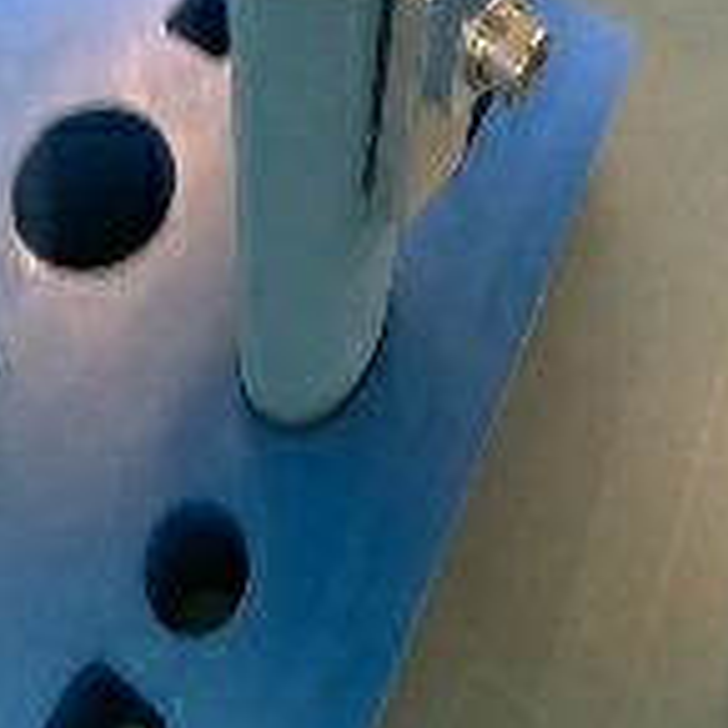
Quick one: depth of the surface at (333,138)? Approximately 12 cm.
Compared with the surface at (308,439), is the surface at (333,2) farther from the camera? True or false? False.
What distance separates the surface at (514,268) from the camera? Maybe 21 cm.
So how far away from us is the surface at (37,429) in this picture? I'd estimate 18 cm.
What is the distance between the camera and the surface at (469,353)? Maybe 20 cm.
